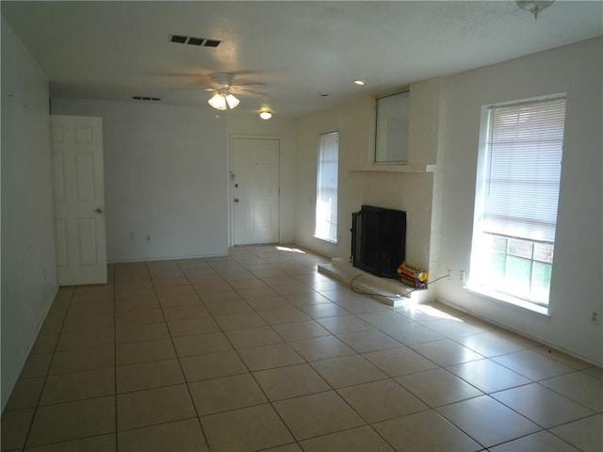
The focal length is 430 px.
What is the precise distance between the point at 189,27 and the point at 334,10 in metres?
1.07

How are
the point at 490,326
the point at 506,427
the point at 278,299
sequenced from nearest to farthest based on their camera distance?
the point at 506,427 → the point at 490,326 → the point at 278,299

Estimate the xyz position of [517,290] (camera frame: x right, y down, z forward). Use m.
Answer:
(2.03, 0.61, 4.05)

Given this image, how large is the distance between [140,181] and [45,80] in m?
2.21

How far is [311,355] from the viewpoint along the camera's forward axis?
11.4 ft

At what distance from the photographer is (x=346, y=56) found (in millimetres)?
3857

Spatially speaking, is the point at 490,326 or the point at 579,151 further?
the point at 490,326

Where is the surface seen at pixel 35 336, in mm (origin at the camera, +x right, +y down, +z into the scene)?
(-2292, 953, 3711)

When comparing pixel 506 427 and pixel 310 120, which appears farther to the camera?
pixel 310 120

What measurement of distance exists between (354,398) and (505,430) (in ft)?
2.96

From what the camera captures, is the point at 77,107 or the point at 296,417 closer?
the point at 296,417

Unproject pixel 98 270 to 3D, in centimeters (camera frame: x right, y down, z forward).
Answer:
(-258, 57, 548)

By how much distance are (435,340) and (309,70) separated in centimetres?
289

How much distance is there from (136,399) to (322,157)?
18.2ft

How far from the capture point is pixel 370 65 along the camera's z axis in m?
4.19

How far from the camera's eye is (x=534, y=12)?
228 centimetres

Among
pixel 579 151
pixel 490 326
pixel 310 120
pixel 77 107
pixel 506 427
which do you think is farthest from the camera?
pixel 310 120

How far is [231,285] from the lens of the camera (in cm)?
555

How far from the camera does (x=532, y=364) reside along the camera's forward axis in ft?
11.1

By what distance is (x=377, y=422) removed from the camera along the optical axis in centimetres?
257

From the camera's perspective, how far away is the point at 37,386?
291 cm

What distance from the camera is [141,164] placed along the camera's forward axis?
22.2 ft

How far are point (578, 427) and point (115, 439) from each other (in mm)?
2675
